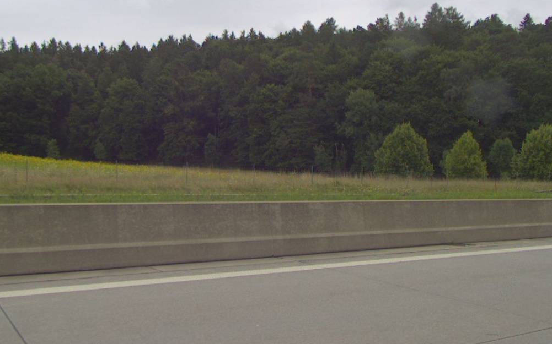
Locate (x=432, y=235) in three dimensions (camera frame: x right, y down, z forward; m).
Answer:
(3.45, 1.37, 12.77)

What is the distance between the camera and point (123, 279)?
22.9 ft

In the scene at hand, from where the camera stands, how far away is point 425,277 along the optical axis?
8035mm

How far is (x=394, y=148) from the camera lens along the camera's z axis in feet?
190

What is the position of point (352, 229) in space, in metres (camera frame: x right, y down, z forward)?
(1.51, 1.13, 11.38)

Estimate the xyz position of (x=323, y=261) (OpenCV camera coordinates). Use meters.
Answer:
(0.75, 1.41, 9.08)

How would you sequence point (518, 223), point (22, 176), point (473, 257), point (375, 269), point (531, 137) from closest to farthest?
point (375, 269)
point (473, 257)
point (518, 223)
point (22, 176)
point (531, 137)

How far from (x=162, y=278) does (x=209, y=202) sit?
2444 mm

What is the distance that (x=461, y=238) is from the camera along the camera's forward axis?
13.2 metres

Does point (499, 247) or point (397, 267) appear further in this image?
point (499, 247)

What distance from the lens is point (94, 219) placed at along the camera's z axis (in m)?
8.15

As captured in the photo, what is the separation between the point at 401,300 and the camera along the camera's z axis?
6.67 meters

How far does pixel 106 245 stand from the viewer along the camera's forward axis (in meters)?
8.16

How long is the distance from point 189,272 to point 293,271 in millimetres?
1536

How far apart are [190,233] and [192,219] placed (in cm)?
24

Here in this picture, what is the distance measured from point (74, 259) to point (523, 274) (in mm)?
6733

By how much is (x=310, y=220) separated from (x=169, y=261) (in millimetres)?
3262

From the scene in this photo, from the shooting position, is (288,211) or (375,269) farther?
(288,211)

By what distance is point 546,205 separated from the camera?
1578 centimetres

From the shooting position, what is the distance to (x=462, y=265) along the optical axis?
9.14 meters

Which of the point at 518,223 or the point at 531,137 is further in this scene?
the point at 531,137

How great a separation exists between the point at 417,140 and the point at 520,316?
53.4 metres

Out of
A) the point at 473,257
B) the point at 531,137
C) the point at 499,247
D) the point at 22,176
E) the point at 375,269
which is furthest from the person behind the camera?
the point at 531,137
